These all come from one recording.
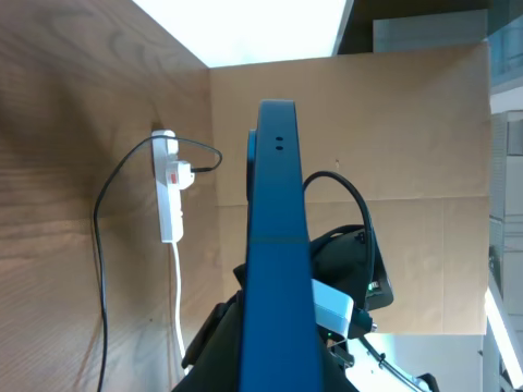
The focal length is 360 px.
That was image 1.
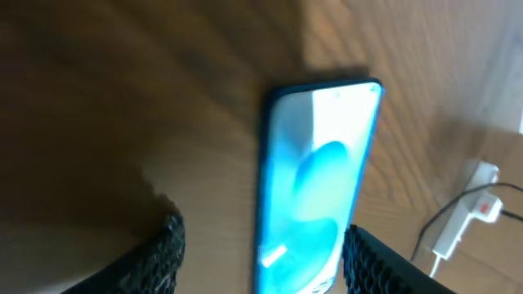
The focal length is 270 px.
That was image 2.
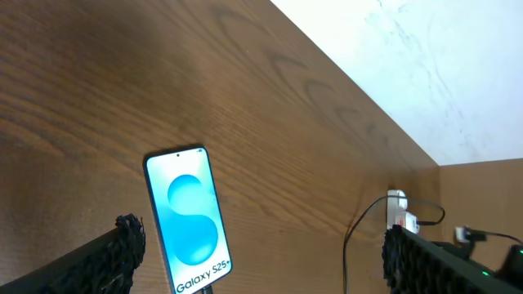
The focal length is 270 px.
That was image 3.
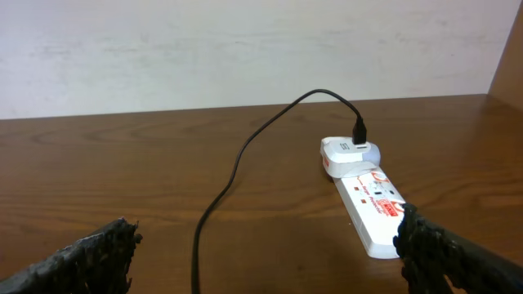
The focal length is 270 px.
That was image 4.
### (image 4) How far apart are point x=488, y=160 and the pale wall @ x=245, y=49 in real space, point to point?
Roughly 46.7 centimeters.

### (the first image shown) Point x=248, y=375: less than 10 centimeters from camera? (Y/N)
Y.

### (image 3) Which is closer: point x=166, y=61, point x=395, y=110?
Point x=166, y=61.

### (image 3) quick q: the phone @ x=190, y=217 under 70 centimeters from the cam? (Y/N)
Y.

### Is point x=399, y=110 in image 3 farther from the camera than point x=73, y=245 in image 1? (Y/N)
Y.

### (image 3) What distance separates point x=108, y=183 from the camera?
Roughly 25.4 centimeters.

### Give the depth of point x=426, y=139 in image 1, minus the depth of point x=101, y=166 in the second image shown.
88.0 centimeters.

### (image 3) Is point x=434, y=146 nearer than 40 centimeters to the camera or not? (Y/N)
N.

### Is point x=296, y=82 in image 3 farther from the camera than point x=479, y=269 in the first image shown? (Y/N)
N.

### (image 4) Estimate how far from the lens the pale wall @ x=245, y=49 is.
Roughly 55.8 centimeters.

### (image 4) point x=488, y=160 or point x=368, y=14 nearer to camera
Point x=488, y=160.

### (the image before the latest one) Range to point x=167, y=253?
Roughly 27.5 centimeters.

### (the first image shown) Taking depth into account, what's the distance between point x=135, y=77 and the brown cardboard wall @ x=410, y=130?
Roughly 71.9 centimeters.

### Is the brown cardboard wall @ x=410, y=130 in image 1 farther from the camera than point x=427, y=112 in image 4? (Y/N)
Y.

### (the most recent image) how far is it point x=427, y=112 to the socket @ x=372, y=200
Roughly 34.5 centimeters.

